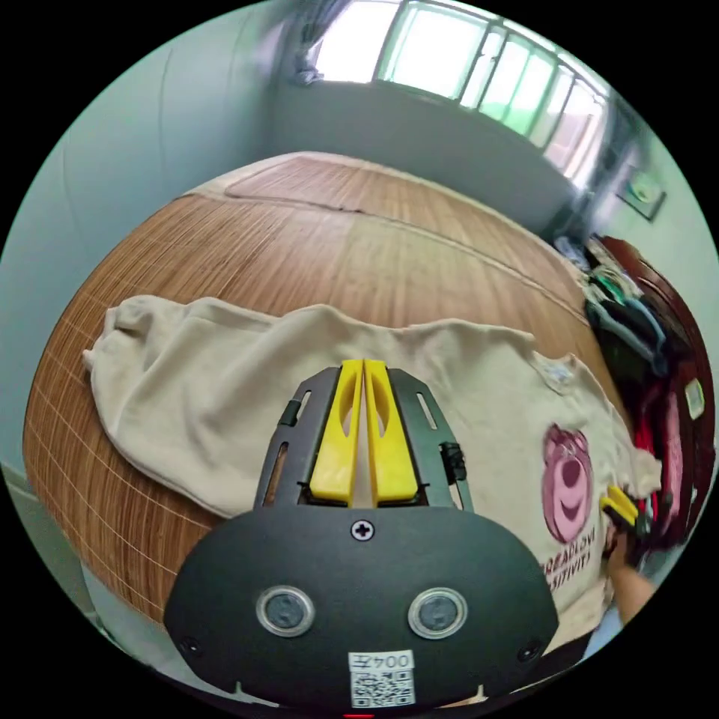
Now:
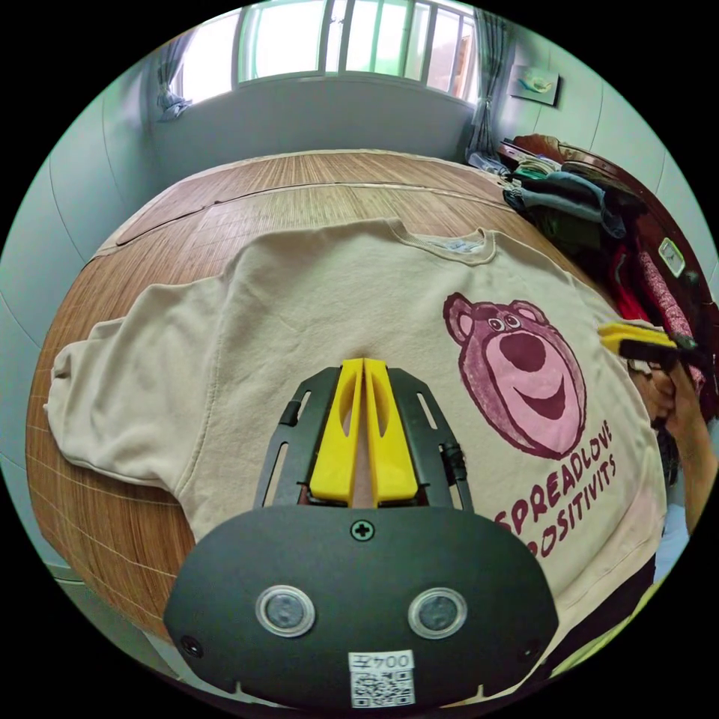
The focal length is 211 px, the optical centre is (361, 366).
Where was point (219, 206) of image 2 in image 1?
[361, 218]
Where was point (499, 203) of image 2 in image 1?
[580, 313]
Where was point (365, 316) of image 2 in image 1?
[508, 430]
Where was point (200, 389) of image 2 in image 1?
hidden
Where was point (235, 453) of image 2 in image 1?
hidden
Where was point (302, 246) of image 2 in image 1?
[476, 344]
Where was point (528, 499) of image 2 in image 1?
[545, 565]
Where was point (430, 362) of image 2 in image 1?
[531, 474]
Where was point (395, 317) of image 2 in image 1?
[522, 435]
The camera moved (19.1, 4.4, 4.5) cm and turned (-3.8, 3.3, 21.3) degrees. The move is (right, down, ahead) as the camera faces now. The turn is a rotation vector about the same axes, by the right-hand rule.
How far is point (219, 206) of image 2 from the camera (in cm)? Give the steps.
In image 1: (361, 218)
Lens distortion: too large to triangulate
Depth ≈ 35.2 cm
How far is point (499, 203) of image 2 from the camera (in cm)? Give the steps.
In image 1: (580, 313)
Lens distortion: too large to triangulate
Depth ≈ 52.8 cm
